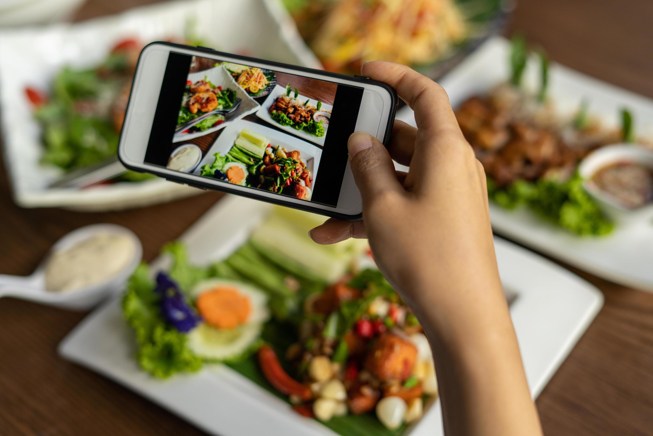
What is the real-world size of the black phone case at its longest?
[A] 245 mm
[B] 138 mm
[B]
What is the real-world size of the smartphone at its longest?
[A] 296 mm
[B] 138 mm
[B]
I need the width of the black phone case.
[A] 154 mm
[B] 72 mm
[B]
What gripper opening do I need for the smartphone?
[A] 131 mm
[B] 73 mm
[B]
